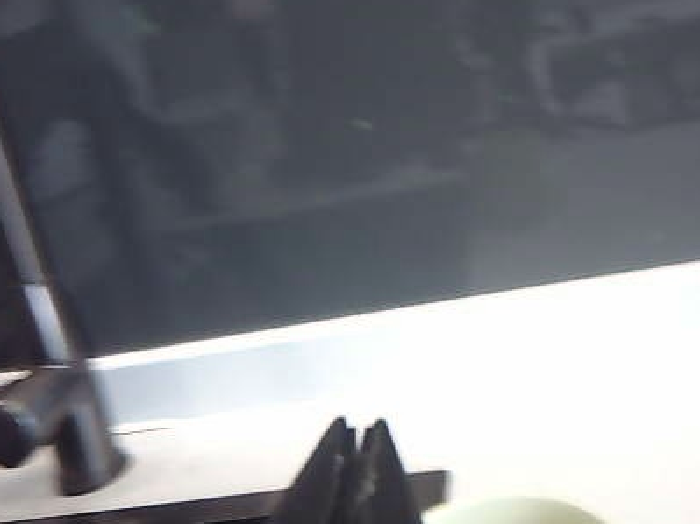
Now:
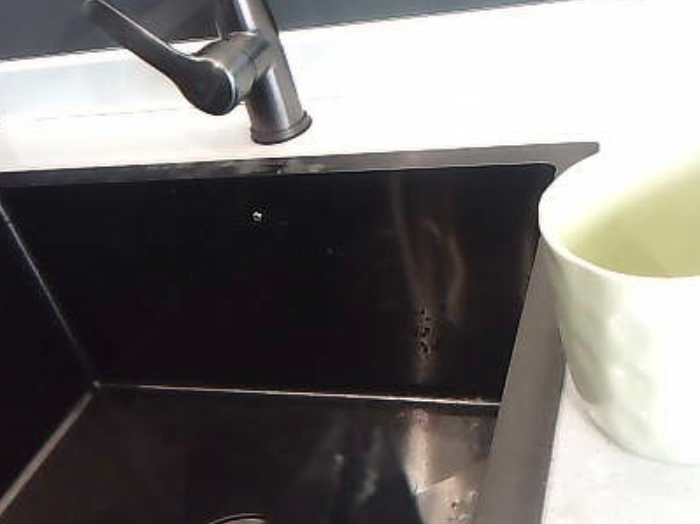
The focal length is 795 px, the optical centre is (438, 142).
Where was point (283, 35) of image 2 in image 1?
[105, 362]
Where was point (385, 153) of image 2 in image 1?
[215, 500]
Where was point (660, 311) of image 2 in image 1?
out of view
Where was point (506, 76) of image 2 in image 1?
[360, 386]
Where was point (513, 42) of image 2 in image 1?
[365, 349]
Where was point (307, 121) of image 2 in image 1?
[129, 461]
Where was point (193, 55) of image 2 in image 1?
out of view
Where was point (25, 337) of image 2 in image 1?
out of view
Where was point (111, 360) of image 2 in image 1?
out of view
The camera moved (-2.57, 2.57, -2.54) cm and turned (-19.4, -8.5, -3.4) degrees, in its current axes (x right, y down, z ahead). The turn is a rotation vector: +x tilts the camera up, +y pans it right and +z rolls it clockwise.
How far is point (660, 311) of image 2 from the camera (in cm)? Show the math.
In image 1: out of view, so can't triangulate
Depth ≈ 25.0 cm
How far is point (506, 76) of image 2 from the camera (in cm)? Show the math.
In image 1: (360, 386)
Lens distortion: small
With the camera's turn undone = (360, 386) rotated by (19.4, 8.5, 3.4) degrees = (474, 107)
Shift in x = 474 − 506 = -32 px
Pixels from centre = 474 − 438 = 36 px
Depth = (focal length × move right − pixels from centre × move ahead) ÷ shift = (795 × (-2.57) − 36 × (-2.54)) ÷ (-32) = (-2043.15 − (-91.44)) ÷ (-32) = -1951.71 ÷ (-32) = 61.0 cm
